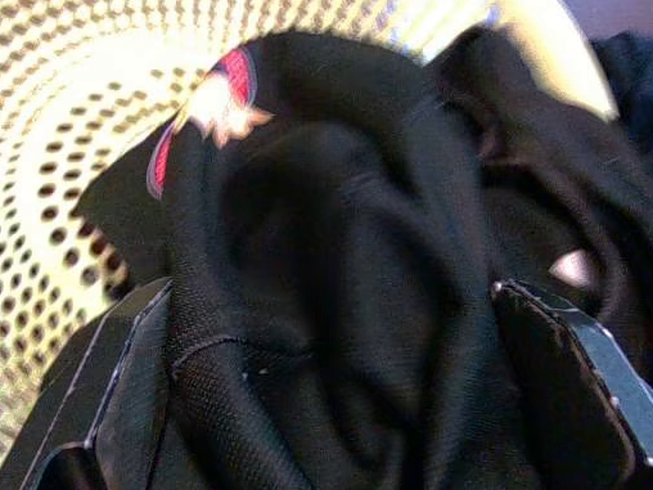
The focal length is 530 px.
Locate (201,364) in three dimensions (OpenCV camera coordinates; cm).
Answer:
(-2.1, 2.0, 8.9)

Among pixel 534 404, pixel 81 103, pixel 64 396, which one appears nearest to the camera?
pixel 64 396

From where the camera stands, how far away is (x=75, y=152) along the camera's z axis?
243 millimetres

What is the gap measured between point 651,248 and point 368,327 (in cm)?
7.0

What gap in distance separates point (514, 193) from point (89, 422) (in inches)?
4.08

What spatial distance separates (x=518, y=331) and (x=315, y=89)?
77mm

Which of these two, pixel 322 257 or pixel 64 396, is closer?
pixel 64 396

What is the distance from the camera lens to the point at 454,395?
0.091 meters

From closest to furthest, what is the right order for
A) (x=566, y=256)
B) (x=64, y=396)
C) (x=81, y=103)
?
(x=64, y=396)
(x=566, y=256)
(x=81, y=103)

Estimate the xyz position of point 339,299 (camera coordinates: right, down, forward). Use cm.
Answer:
(0.2, 1.0, 9.8)

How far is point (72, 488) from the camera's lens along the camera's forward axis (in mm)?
65

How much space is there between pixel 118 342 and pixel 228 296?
2.3 centimetres

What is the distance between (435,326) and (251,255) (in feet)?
0.137

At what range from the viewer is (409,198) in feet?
0.354

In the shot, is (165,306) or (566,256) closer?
(165,306)

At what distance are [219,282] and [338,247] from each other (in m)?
0.024

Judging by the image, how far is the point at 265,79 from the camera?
0.472ft

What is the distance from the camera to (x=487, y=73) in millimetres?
147

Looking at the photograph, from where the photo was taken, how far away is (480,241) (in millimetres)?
111

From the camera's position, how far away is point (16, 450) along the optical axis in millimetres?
63

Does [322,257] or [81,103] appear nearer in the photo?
[322,257]

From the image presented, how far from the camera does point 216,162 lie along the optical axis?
0.125 metres

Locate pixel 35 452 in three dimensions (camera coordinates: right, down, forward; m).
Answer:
(-0.036, 0.025, 0.063)
